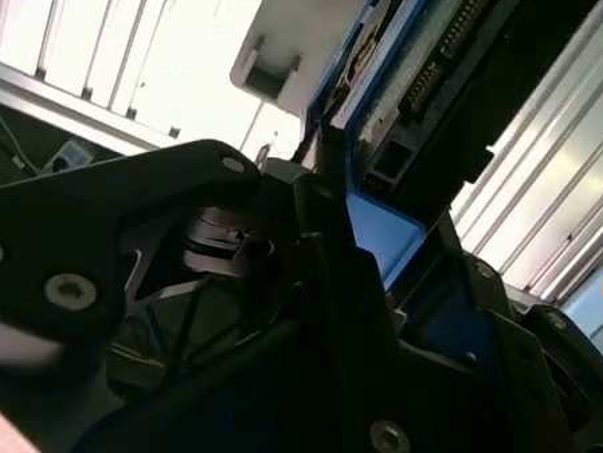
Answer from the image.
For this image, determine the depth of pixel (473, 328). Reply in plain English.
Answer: The camera sees pixel (473, 328) at a depth of 10.7 cm.
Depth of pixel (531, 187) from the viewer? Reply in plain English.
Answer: Pixel (531, 187) appears at a camera distance of 49.9 cm.
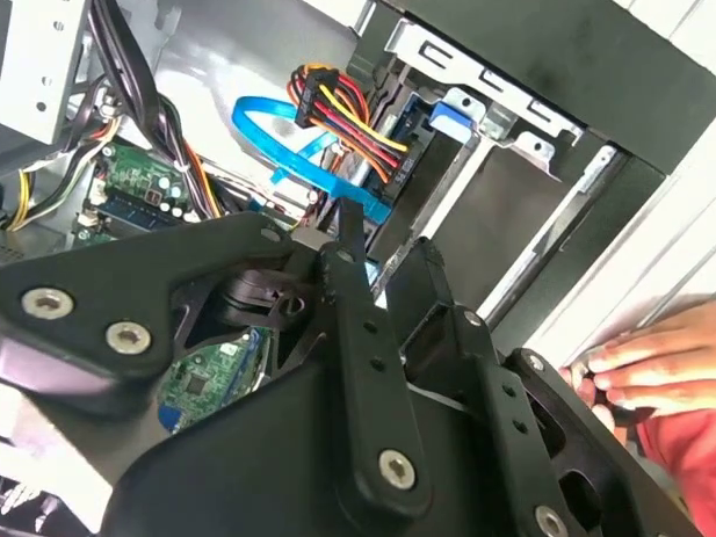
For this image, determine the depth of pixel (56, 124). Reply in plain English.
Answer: The camera sees pixel (56, 124) at a depth of 17.3 cm.
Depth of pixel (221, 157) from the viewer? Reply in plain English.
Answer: Pixel (221, 157) appears at a camera distance of 34.3 cm.
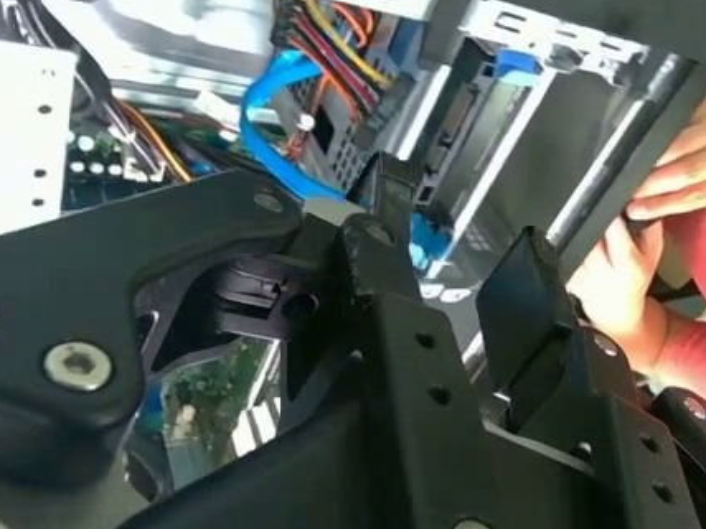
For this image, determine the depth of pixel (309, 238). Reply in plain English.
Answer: The camera sees pixel (309, 238) at a depth of 11.7 cm.
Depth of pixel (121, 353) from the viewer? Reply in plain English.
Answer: Pixel (121, 353) appears at a camera distance of 7.4 cm.
